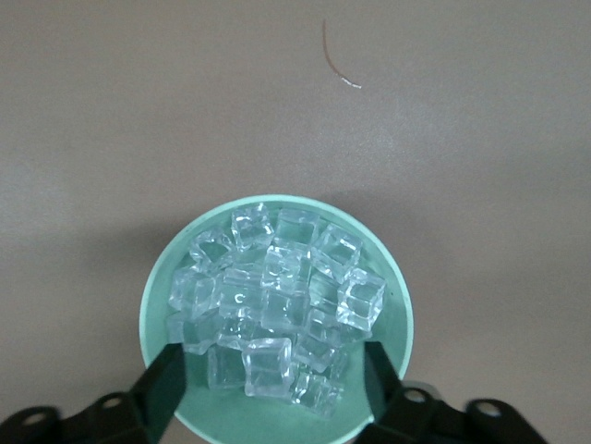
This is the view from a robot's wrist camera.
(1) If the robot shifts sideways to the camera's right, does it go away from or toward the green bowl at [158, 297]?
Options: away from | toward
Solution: away from
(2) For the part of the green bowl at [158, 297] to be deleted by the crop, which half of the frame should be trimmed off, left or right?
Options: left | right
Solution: left
